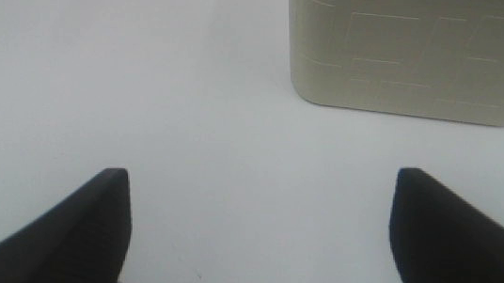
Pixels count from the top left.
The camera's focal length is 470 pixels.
the beige basket at x=430, y=50 lateral position vs fingertips:
right 13 cm
approach-axis distance from the jaw tips to the beige basket at x=430, y=50:
23 cm
